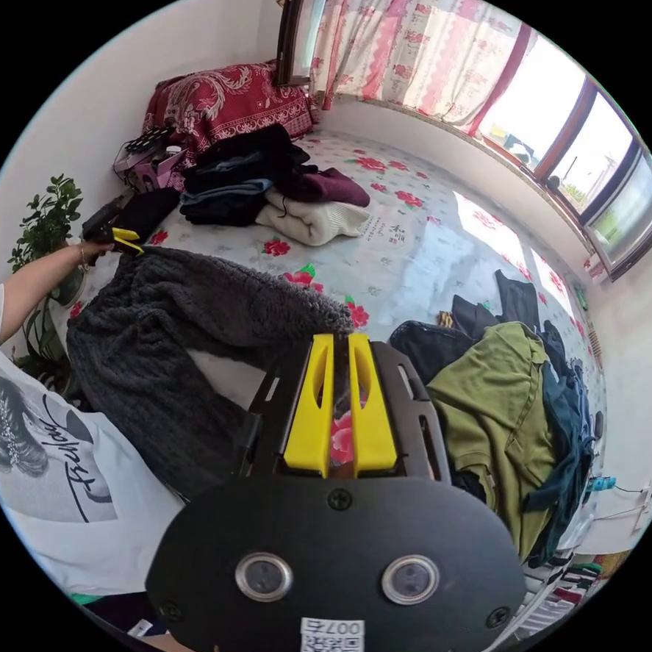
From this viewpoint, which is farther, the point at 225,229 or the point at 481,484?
the point at 225,229

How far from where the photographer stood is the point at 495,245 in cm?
96.2

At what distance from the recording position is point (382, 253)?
74.3cm

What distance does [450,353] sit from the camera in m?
0.532

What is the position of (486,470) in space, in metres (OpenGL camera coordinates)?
(0.405, -0.353, -0.340)

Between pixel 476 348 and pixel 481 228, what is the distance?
0.983 m

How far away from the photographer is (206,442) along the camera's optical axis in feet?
1.340

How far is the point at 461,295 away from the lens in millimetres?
719

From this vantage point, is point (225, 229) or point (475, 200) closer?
point (225, 229)

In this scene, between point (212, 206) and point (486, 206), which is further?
point (486, 206)

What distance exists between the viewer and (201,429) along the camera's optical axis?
1.377 ft

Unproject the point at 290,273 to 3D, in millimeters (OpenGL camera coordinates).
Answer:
(-112, 166, -643)

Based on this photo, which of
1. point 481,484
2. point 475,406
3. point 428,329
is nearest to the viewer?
point 481,484

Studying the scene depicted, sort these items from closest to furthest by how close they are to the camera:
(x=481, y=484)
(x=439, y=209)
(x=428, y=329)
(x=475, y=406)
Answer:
1. (x=481, y=484)
2. (x=475, y=406)
3. (x=428, y=329)
4. (x=439, y=209)

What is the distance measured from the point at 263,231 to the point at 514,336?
3.280 feet

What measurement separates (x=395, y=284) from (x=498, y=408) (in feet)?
1.656

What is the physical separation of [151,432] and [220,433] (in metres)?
0.204

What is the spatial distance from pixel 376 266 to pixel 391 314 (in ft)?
0.640

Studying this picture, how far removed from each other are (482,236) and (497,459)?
3.893 ft

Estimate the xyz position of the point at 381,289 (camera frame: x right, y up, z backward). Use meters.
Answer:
(0.183, 0.122, -0.663)

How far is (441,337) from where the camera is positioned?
580mm

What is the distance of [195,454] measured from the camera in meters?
0.386

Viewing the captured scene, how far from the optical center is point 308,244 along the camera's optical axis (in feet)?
2.249
